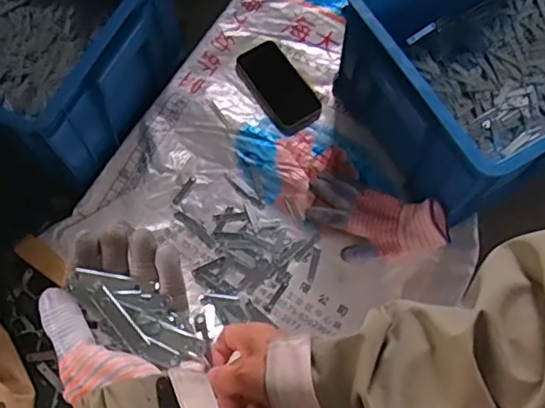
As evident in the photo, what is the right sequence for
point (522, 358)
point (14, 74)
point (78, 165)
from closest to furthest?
point (522, 358) < point (78, 165) < point (14, 74)

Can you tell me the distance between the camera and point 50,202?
0.80 metres

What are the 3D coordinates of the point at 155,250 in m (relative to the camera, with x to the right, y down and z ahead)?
(-0.071, 0.028, 0.350)

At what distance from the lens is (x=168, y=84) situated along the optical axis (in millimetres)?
897

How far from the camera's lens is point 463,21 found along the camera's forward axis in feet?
2.90

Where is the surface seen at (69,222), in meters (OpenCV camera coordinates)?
(-0.271, 0.025, 0.769)

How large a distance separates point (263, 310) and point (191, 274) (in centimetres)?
11.0

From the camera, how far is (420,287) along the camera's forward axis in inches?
30.89

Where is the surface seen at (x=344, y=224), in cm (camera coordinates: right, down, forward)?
(9.9, 2.8, 79.1)

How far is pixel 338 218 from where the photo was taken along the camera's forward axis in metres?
0.79

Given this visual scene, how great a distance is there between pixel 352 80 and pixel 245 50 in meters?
0.19

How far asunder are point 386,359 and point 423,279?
0.47 m

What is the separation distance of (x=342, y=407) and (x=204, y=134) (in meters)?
0.58

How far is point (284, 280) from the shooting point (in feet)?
2.58

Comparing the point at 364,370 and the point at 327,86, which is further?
the point at 327,86

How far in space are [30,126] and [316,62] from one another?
0.45 m

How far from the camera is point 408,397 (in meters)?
0.33

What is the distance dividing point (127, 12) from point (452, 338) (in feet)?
1.86

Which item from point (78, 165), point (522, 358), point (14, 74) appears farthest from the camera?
point (14, 74)

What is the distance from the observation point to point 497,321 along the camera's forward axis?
32.3cm

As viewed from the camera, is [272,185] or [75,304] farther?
[272,185]

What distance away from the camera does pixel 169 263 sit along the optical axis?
349 millimetres

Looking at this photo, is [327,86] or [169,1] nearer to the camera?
[169,1]
